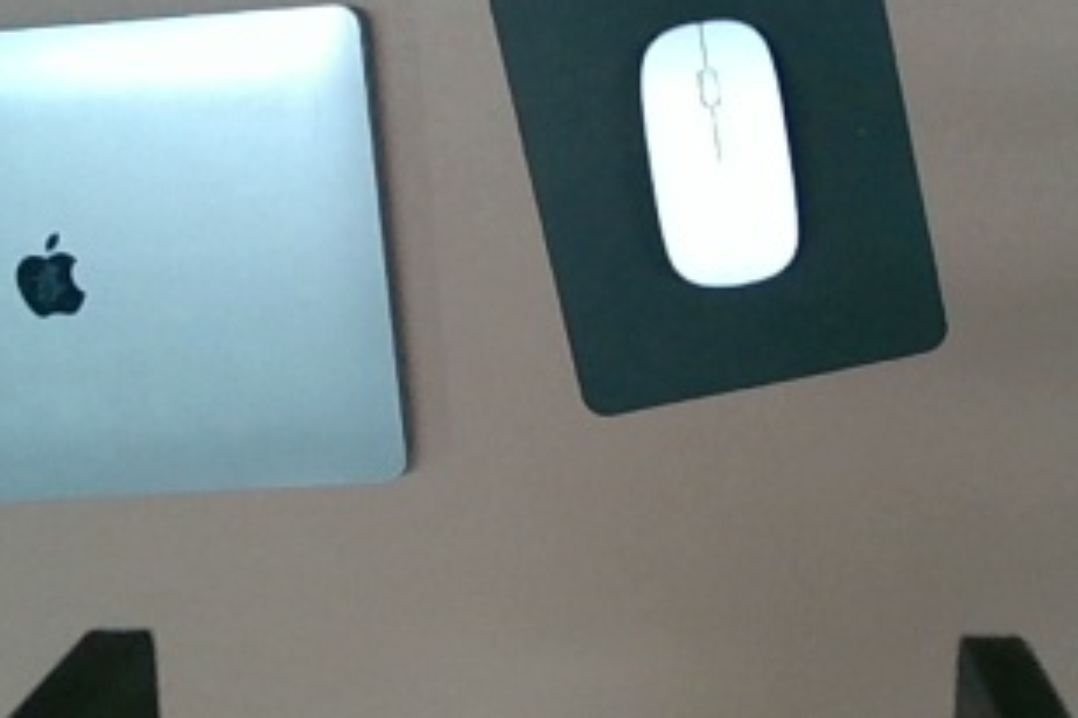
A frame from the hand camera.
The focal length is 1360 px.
Of the laptop seen at (x=43, y=264) and the mouse seen at (x=719, y=152), which is smaller once you account for perspective?
mouse
Ignoring horizontal offset, is the mouse seen at (x=719, y=152) down or up from the laptop seen at (x=43, y=264) in the frame?
up
If the laptop seen at (x=43, y=264) were picked up and set down at the mouse seen at (x=719, y=152), which way would it have moved across the image: left or right?
right
